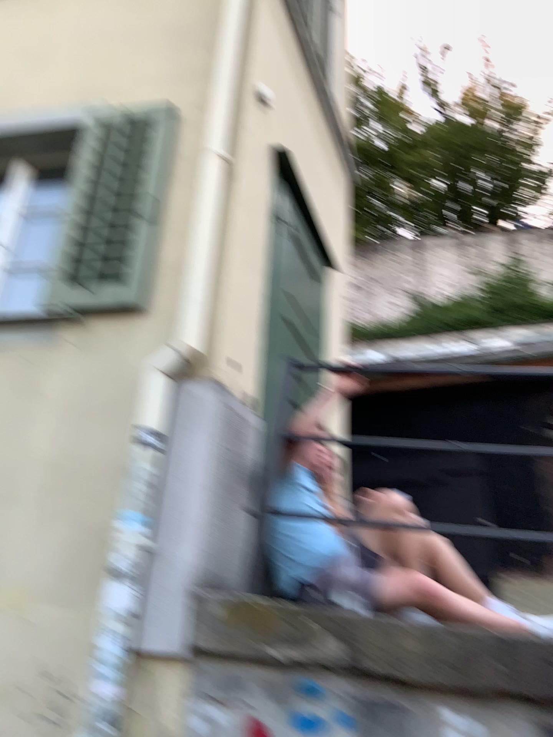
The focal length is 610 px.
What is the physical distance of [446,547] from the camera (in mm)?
2918

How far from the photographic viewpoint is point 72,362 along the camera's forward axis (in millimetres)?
2619

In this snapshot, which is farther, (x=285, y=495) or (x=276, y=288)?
(x=276, y=288)

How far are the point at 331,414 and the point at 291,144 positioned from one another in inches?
76.9

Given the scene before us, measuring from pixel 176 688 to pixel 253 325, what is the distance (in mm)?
1481

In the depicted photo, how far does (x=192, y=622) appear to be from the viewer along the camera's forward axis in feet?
6.59

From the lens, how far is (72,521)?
229 centimetres

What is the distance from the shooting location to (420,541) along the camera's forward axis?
2721mm

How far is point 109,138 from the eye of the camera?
320 centimetres

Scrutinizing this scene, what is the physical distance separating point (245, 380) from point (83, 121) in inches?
71.7

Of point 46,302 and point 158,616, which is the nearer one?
point 158,616

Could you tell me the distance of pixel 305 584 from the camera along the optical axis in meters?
2.44

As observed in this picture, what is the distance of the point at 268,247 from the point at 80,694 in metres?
2.08

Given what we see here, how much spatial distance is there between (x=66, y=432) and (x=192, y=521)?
0.69m

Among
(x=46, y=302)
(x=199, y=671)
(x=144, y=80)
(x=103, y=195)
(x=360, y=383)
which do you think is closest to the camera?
(x=199, y=671)

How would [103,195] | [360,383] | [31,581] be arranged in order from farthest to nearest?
[103,195] → [360,383] → [31,581]

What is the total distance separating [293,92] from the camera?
3949 mm

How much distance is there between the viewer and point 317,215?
13.2ft

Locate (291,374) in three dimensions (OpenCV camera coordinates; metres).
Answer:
(0.06, 0.06, 2.57)

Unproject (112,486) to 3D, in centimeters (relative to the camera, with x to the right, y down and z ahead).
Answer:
(-62, 48, 232)

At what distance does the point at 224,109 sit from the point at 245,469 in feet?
5.87

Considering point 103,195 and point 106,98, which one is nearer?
point 103,195

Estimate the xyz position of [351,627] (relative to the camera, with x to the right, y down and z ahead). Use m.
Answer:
(0.23, 0.82, 1.89)
